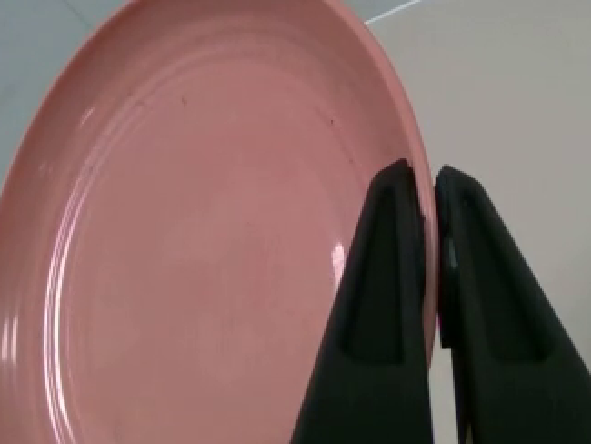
How far from the camera would you say the surface at [264, 426] is in m? Digits only.
Answer:
0.149
The surface at [302, 51] and the surface at [282, 73]: distance in m? Digits only.
Answer:
0.009
how far the surface at [404, 279] from the surface at [157, 246]
Answer in m. Digits only.
Answer:
0.109
